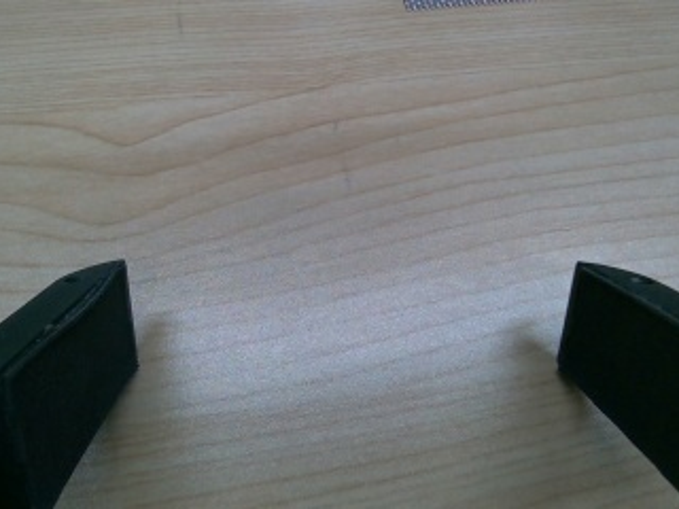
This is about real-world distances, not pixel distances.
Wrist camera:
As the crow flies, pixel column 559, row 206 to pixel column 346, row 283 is 6 centimetres.
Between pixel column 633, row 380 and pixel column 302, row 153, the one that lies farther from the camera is pixel column 302, row 153.
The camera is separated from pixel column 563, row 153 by 13 centimetres.
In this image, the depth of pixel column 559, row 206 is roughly 12 centimetres.
